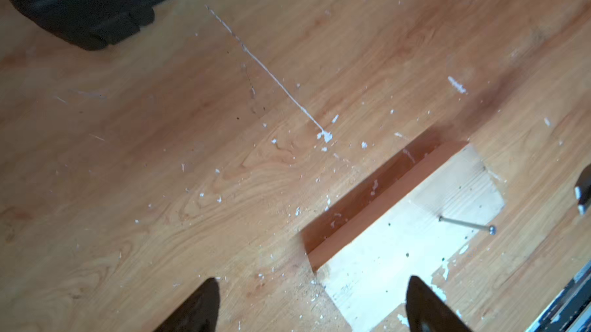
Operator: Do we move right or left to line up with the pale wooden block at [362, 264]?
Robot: Right
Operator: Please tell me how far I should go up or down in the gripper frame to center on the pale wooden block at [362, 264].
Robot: Down by 87 millimetres
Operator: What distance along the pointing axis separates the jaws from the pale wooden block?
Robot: Roughly 84 millimetres
